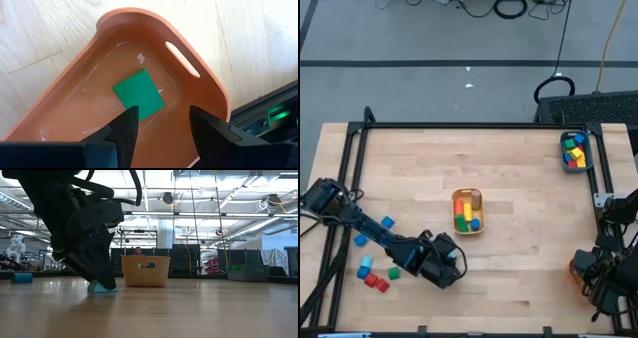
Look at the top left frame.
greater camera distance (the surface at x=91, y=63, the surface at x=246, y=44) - The surface at x=246, y=44
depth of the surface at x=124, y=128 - 0.071 metres
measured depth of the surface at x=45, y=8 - 0.114 metres
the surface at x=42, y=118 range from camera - 0.133 metres
